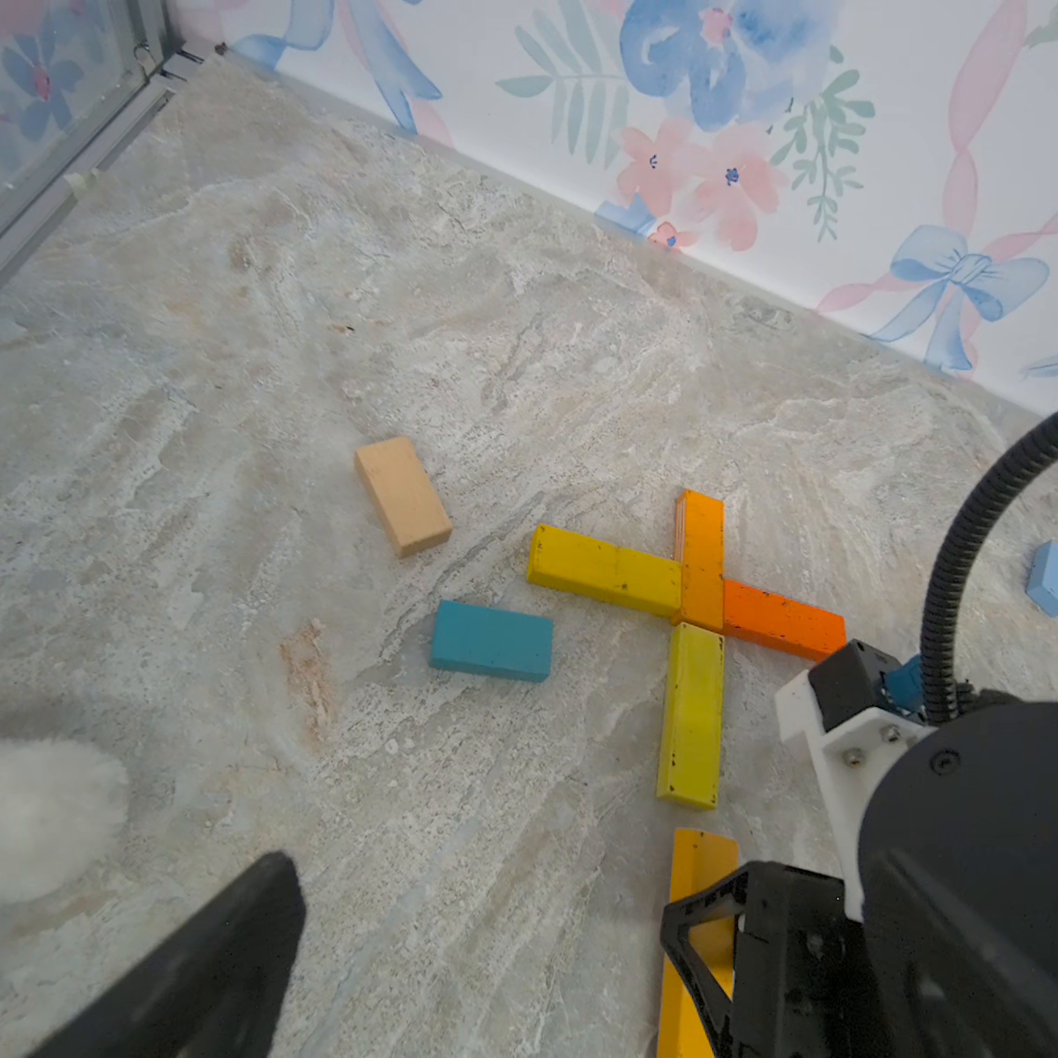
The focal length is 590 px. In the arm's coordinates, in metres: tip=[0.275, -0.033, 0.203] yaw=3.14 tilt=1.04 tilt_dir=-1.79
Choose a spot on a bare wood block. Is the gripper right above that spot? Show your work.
Bare wood block: at (391, 472)
Going straight down, the gripper lands at: (431, 896)
Offset right in the picture: about -0.047 m
Offset up in the picture: about 0.182 m
Picture right, in the arm's axes = (cos(yaw), sin(yaw)) = (cos(3.14), sin(3.14)) = (-1.000, 0.002)
Picture up, in the arm's axes = (-sin(yaw), cos(yaw)) = (-0.002, -1.000)
Move = offset right * picture right + offset up * picture up = -0.047 * (-1.000, 0.002) + 0.182 * (-0.002, -1.000) = (0.047, -0.182) m
Target = tip + move = (0.275, -0.033) + (0.047, -0.182) = (0.322, -0.215) m
Length of the move = sqrt(0.047^2 + (-0.182)^2) = 0.188 m
Lined up (within 0.02 m)? 0.188 >= 0.02, so no
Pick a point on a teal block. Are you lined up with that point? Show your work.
Teal block: at (490, 641)
Going straight down, the gripper lands at: (431, 896)
Offset right in the picture: about 0.013 m
Offset up in the picture: about 0.102 m
Picture right, in the arm's axes = (cos(yaw), sin(yaw)) = (cos(3.14), sin(3.14)) = (-1.000, 0.002)
Picture up, in the arm's axes = (-sin(yaw), cos(yaw)) = (-0.002, -1.000)
Move = offset right * picture right + offset up * picture up = 0.013 * (-1.000, 0.002) + 0.102 * (-0.002, -1.000) = (-0.013, -0.102) m
Target = tip + move = (0.275, -0.033) + (-0.013, -0.102) = (0.262, -0.135) m
Length of the move = sqrt((-0.013)^2 + (-0.102)^2) = 0.103 m
Lined up (within 0.02 m)? 0.103 >= 0.02, so no
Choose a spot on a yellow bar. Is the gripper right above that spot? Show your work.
Yellow bar: at (578, 563)
Going straight down, the gripper lands at: (431, 896)
Offset right in the picture: about 0.059 m
Offset up in the picture: about 0.150 m
Picture right, in the arm's axes = (cos(yaw), sin(yaw)) = (cos(3.14), sin(3.14)) = (-1.000, 0.002)
Picture up, in the arm's axes = (-sin(yaw), cos(yaw)) = (-0.002, -1.000)
Move = offset right * picture right + offset up * picture up = 0.059 * (-1.000, 0.002) + 0.150 * (-0.002, -1.000) = (-0.059, -0.150) m
Target = tip + move = (0.275, -0.033) + (-0.059, -0.150) = (0.216, -0.183) m
Length of the move = sqrt((-0.059)^2 + (-0.150)^2) = 0.161 m
Lined up (within 0.02 m)? 0.161 >= 0.02, so no
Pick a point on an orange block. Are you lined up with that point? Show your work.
Orange block: at (696, 509)
Going straight down, the gripper lands at: (431, 896)
Offset right in the picture: about 0.138 m
Offset up in the picture: about 0.200 m
Picture right, in the arm's axes = (cos(yaw), sin(yaw)) = (cos(3.14), sin(3.14)) = (-1.000, 0.002)
Picture up, in the arm's axes = (-sin(yaw), cos(yaw)) = (-0.002, -1.000)
Move = offset right * picture right + offset up * picture up = 0.138 * (-1.000, 0.002) + 0.200 * (-0.002, -1.000) = (-0.138, -0.200) m
Target = tip + move = (0.275, -0.033) + (-0.138, -0.200) = (0.137, -0.233) m
Length of the move = sqrt((-0.138)^2 + (-0.200)^2) = 0.243 m
Lined up (within 0.02 m)? 0.243 >= 0.02, so no
